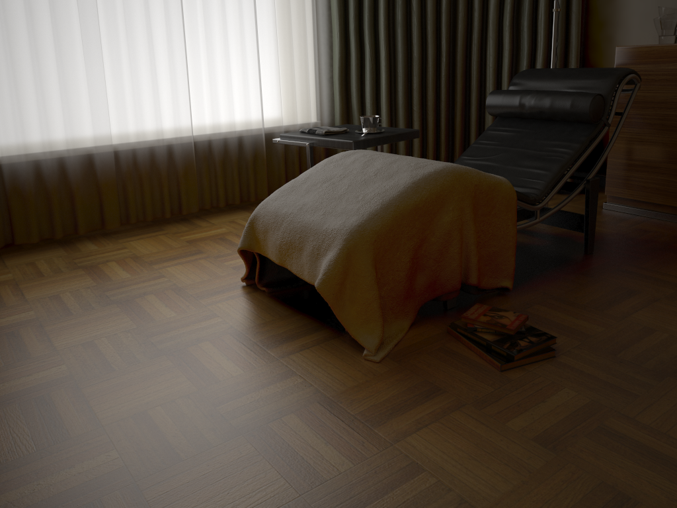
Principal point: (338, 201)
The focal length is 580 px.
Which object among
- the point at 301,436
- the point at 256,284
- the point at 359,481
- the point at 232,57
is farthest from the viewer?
the point at 232,57

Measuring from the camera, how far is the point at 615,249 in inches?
104

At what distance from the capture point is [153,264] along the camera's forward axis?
2.66 m

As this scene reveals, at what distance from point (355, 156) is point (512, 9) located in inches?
73.0

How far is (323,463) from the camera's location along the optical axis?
131cm

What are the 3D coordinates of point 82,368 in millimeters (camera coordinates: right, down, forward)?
(-775, 504, 1767)

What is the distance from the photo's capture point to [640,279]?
229 centimetres

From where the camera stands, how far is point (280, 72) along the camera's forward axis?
364 centimetres

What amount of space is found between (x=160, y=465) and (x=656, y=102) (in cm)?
285

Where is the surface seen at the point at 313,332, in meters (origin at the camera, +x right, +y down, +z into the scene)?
(-0.08, 0.44, 1.95)

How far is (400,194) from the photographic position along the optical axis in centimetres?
189

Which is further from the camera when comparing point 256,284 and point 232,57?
point 232,57

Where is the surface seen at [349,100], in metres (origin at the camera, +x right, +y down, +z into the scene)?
(0.07, -0.67, 3.86)

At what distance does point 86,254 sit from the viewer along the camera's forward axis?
9.33 feet

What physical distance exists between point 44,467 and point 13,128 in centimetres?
195

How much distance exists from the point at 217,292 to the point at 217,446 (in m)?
0.98

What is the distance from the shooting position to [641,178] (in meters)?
3.12

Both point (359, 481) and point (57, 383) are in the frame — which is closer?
point (359, 481)

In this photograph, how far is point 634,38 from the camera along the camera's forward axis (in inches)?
136

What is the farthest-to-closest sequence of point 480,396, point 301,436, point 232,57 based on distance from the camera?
point 232,57
point 480,396
point 301,436

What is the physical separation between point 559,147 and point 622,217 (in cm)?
89

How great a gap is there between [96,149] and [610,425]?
2.63 metres

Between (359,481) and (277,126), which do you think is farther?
(277,126)
